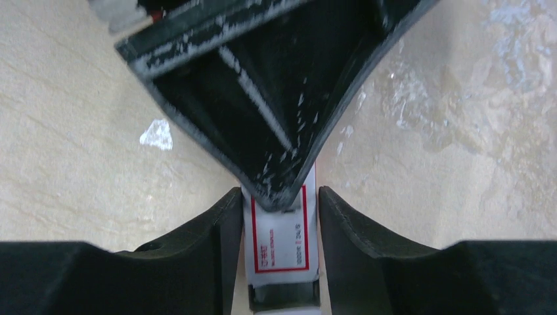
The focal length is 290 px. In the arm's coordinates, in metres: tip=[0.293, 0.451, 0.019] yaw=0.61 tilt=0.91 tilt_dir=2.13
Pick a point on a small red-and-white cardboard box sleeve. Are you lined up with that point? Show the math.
Small red-and-white cardboard box sleeve: pixel (281, 231)
Spot straight below the gripper: (280, 191)
Gap right in the picture ~ 0.000 m
Gap up in the picture ~ -0.018 m
Picture right, in the arm's axes = (cos(yaw), sin(yaw)) = (cos(0.61), sin(0.61)) = (0.820, 0.573)
Picture up, in the arm's axes = (-sin(yaw), cos(yaw)) = (-0.573, 0.820)
Move = gap right * picture right + gap up * picture up = 0.000 * (0.820, 0.573) + (-0.018) * (-0.573, 0.820) = (0.010, -0.015) m
New position = tip + move = (0.293, 0.451) + (0.010, -0.015) = (0.303, 0.436) m
Distance to move = sqrt(0.010**2 + (-0.015)**2) = 0.018 m
Lined up (within 0.02 m)? 0.018 < 0.02, so yes
